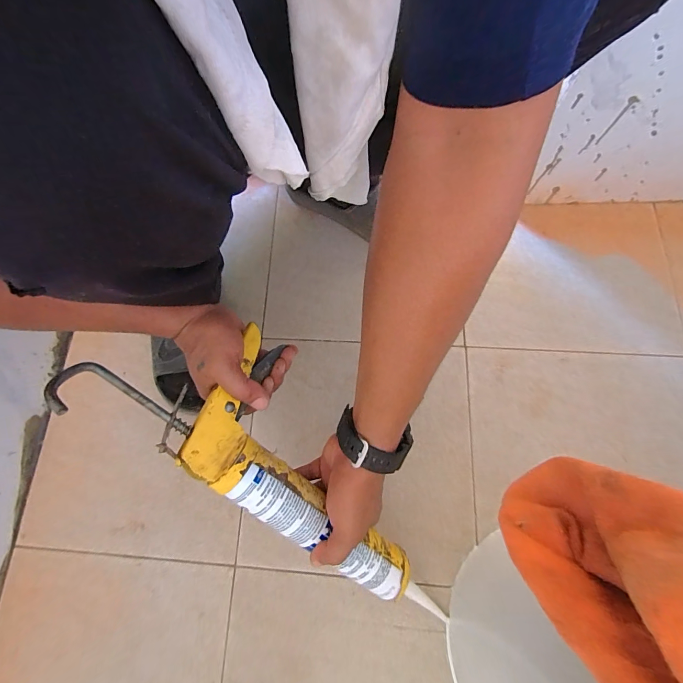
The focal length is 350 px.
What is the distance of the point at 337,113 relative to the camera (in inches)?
8.01

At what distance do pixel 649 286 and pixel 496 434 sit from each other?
1.055 feet

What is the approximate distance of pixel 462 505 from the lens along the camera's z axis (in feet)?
1.512

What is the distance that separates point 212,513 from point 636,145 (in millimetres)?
738

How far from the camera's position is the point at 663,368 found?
507 mm

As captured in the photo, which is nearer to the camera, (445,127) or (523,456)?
(445,127)

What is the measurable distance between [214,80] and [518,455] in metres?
0.502

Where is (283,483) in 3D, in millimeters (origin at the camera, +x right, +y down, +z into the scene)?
(-54, 128, 316)

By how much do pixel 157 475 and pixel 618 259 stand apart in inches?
29.34

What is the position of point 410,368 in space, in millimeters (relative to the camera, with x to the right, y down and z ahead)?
(49, 19, 259)

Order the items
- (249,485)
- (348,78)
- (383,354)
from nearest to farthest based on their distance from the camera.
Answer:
(348,78), (383,354), (249,485)

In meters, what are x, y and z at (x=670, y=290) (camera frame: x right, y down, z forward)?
(0.474, -0.076, 0.530)

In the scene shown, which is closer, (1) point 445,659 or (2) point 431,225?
(2) point 431,225

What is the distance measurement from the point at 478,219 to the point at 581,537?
18.9 cm

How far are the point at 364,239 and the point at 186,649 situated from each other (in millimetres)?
595

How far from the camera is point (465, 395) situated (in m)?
0.494

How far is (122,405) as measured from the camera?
19.33 inches

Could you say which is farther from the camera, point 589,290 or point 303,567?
point 589,290

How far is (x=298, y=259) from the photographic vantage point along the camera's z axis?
55.1 cm

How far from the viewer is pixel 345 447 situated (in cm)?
30.8

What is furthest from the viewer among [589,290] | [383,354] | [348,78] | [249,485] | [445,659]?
[589,290]

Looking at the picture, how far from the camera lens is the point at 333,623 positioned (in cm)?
43.0

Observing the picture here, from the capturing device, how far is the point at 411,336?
0.797 feet
